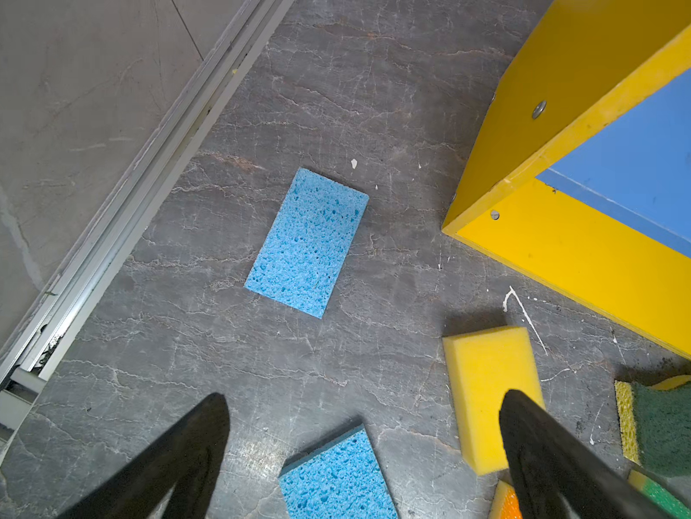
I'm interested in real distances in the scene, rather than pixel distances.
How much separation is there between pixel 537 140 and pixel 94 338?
1.207ft

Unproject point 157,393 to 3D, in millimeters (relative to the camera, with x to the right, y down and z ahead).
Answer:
(-159, 106, 265)

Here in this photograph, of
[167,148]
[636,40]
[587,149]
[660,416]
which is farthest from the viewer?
[167,148]

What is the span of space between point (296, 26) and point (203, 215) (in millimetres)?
234

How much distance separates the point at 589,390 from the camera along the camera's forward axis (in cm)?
27.0

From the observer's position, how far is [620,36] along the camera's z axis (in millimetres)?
113

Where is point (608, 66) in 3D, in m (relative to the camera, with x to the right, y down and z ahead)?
(0.112, -0.076, 0.111)

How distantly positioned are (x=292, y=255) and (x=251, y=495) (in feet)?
0.62

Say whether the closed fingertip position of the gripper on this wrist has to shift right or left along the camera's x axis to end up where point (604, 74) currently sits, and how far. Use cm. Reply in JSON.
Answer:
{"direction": "right", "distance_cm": 10.5}

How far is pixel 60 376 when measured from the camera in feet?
0.88

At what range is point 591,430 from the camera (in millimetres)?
263

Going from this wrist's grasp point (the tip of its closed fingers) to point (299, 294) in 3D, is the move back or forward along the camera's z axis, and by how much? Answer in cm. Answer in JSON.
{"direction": "forward", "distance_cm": 17.2}

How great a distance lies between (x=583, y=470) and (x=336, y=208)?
246mm

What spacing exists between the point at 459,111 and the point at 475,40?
10.0 cm

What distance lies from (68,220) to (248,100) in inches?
8.54

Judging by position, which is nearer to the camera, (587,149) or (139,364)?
(587,149)

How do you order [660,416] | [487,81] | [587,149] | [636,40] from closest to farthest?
1. [636,40]
2. [587,149]
3. [660,416]
4. [487,81]

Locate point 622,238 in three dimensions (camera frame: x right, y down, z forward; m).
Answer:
(0.294, -0.021, 0.285)

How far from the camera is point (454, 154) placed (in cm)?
31.0

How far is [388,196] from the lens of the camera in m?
0.30

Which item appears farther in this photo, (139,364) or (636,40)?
(139,364)

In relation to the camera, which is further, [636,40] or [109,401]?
[109,401]

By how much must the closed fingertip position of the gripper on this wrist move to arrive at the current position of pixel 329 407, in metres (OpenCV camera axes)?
(-0.019, 0.075, 0.169)

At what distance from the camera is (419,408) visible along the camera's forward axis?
265 mm

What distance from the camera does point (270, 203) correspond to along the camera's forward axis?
0.30 metres

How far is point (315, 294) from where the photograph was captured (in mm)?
268

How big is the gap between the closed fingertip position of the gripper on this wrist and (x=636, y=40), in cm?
16.4
